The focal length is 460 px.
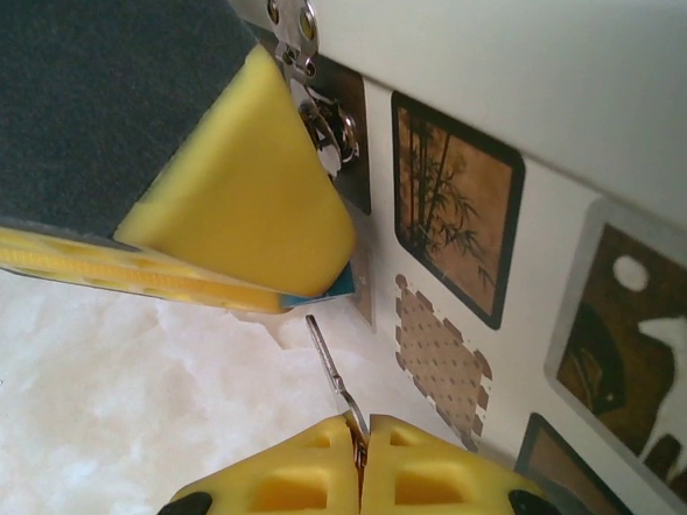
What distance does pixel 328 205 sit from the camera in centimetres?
7.9

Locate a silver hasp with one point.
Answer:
[296,50]

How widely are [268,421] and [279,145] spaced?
12.7 cm

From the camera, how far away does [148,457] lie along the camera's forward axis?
6.68 inches

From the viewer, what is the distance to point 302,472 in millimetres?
70

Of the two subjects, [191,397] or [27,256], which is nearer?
[27,256]

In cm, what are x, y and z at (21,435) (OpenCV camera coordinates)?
(-13.2, 7.3, 18.7)

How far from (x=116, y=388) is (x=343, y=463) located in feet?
0.507

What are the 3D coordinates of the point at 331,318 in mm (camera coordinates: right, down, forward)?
(-5, 25, 190)

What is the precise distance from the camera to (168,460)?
16.7 centimetres

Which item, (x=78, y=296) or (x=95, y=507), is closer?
(x=95, y=507)

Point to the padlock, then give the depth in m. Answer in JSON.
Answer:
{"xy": [333, 286], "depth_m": 0.091}

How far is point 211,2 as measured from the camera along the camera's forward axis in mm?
66

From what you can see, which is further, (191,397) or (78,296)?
(78,296)

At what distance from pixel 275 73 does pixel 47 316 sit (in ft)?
0.700

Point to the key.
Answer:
(329, 365)

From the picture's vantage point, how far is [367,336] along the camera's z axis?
0.181 meters

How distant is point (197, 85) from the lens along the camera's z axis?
0.064 meters

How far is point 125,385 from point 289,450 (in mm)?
143

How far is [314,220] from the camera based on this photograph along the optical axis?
0.078m
